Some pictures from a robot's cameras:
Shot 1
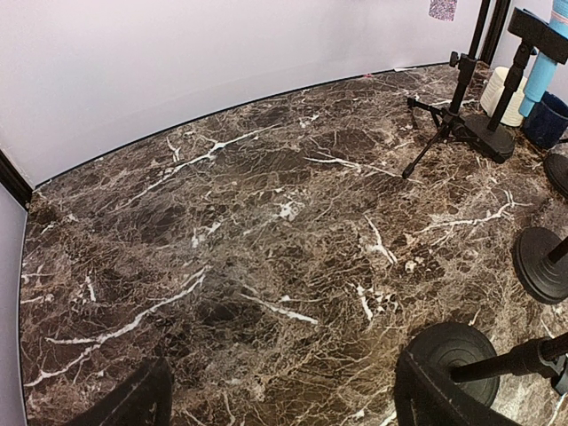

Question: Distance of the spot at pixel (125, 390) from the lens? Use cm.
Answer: Maybe 6.7 cm.

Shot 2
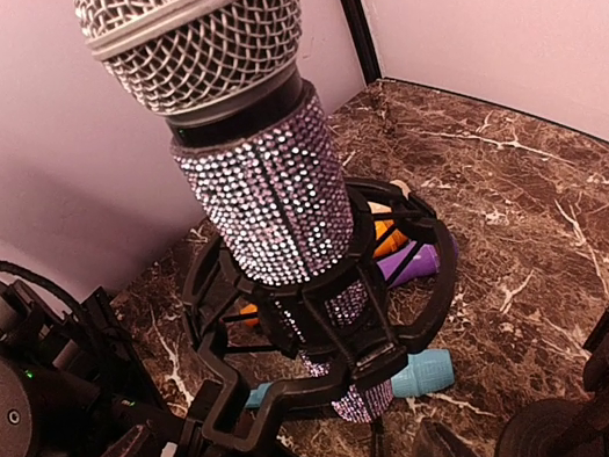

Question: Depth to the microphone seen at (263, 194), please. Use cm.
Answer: Depth: 9.3 cm.

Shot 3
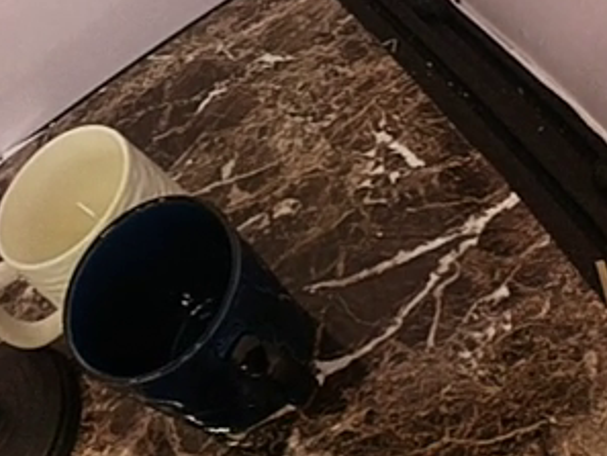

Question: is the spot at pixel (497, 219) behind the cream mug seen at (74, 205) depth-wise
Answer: no

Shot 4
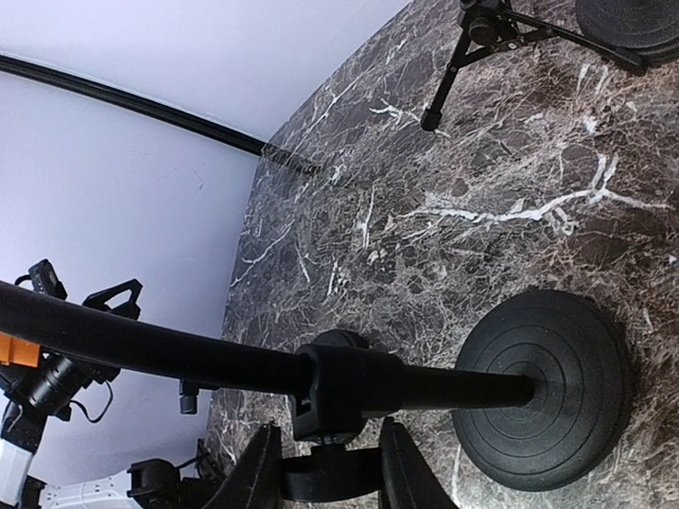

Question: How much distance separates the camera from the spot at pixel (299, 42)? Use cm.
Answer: Maybe 56.2 cm.

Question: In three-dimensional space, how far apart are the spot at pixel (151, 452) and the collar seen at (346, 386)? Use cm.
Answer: I'd say 76.3 cm.

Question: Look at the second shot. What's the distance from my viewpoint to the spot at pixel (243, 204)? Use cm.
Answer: Depth: 9.5 cm.

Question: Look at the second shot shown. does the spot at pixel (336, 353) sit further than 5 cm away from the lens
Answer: yes

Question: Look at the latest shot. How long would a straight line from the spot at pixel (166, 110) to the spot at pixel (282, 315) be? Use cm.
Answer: About 61.8 cm, straight-line.

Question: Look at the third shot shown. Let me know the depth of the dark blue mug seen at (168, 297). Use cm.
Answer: Roughly 34.0 cm from the viewpoint.

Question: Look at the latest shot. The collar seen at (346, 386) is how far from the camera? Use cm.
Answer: 9.3 cm.

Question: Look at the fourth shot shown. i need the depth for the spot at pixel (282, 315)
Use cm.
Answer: Depth: 48.6 cm.

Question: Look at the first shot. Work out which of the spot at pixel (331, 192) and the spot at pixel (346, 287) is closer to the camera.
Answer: It looks like the spot at pixel (346, 287) is nearer.

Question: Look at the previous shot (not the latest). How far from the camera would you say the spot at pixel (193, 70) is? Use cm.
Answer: Around 50.0 cm.

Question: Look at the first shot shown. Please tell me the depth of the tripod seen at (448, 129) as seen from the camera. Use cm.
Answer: 39.8 cm or so.

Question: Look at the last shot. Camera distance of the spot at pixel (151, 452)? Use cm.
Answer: Its depth is about 63.1 cm.

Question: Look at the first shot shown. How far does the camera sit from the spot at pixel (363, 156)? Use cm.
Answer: 42.2 cm.

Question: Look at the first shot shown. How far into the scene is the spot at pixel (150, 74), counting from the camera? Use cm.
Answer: Roughly 42.8 cm from the viewpoint.

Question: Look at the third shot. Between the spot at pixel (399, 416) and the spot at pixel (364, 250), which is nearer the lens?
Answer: The spot at pixel (399, 416), I think.

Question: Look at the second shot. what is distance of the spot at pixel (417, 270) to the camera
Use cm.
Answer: The spot at pixel (417, 270) sits about 44.0 cm away.

